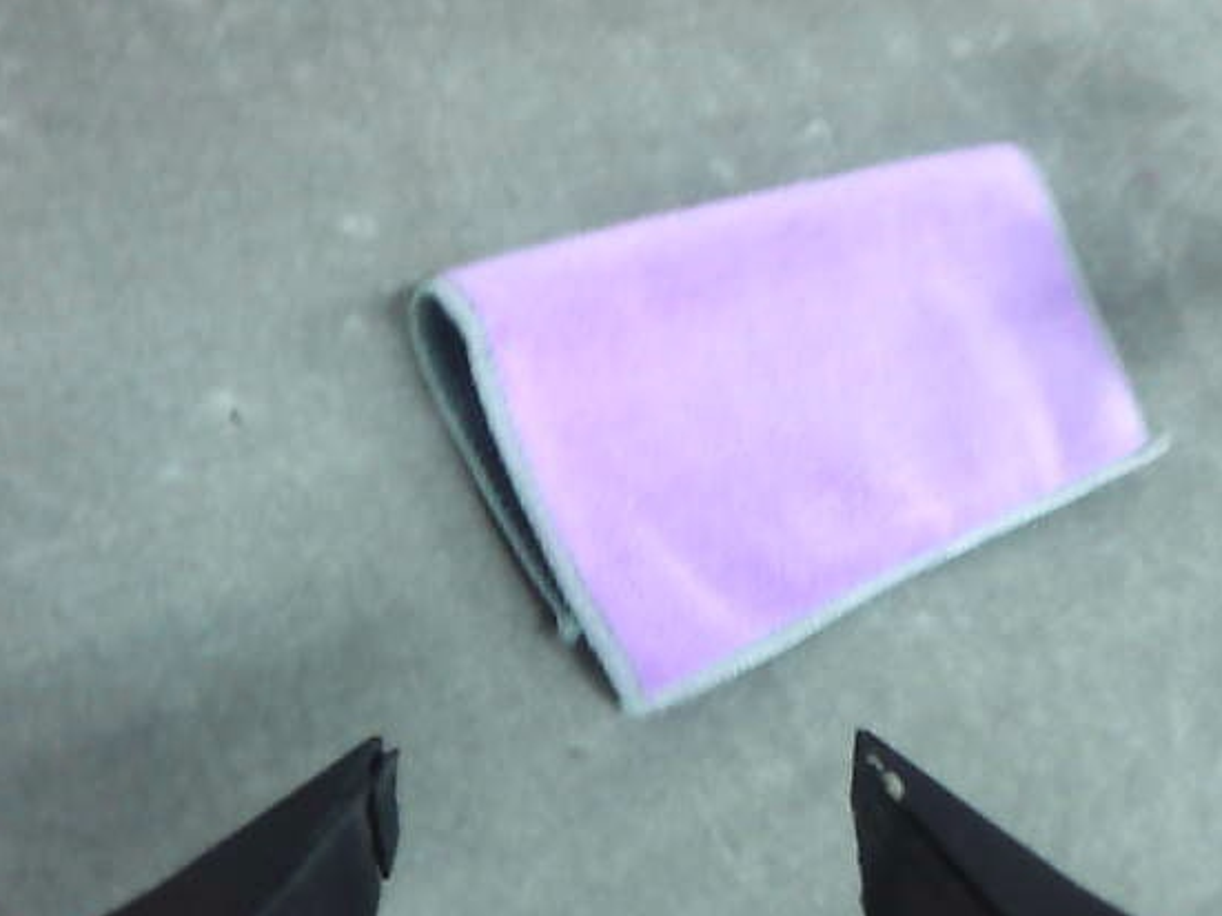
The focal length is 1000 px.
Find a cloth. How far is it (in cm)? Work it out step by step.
Pixel: (781, 395)
Edges: (696, 207), (886, 588)
Size in the image = √((886 − 696)² + (588 − 207)²) = 426 px
Physical size ≈ 13.3 cm
Distance from the camera = focal length × physical size ÷ size in the image = 1000 × 13.3 ÷ 426 = 31.2 cm
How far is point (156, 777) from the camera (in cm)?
22.7
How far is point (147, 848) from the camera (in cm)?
22.2
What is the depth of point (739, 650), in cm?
28.0
